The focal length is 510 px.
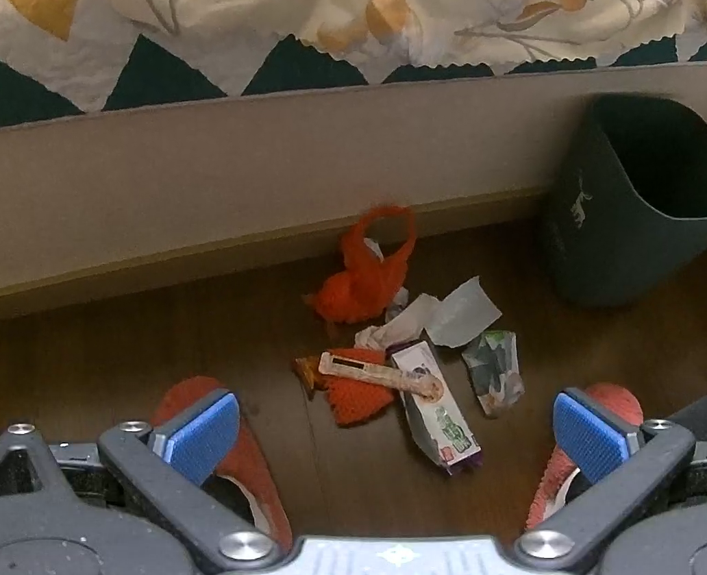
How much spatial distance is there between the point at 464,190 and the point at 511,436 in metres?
0.372

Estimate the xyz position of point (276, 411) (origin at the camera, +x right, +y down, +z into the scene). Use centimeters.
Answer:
(-11.0, 17.4, 70.7)

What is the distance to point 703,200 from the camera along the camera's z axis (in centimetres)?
65.6

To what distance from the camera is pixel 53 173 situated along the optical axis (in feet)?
1.704

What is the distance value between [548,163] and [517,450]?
0.435 metres

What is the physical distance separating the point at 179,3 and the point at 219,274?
1.610 ft

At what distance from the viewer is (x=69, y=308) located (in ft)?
2.522

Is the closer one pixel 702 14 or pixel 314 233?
pixel 702 14

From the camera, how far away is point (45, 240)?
619 millimetres

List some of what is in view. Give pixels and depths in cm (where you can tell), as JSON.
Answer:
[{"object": "small crumpled green wrapper", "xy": [495, 371], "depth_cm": 69.5}, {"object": "clear plastic scrap", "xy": [464, 316]}, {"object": "thin tan stick wrapper", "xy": [375, 367], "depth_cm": 68.5}, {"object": "dark green bin", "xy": [642, 220], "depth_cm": 56.4}, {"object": "wooden floor", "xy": [60, 364], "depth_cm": 72.3}, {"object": "orange net bag", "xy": [368, 275]}]

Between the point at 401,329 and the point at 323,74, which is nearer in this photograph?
the point at 323,74

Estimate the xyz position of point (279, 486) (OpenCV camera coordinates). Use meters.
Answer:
(-0.105, 0.269, 0.659)

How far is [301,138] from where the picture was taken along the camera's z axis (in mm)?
584

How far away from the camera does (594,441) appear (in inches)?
4.25

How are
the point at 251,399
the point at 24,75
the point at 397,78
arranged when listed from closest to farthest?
the point at 24,75 < the point at 397,78 < the point at 251,399

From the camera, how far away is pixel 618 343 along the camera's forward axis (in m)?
0.765

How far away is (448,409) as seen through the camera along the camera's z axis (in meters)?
0.660

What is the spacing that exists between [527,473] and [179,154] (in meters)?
0.617
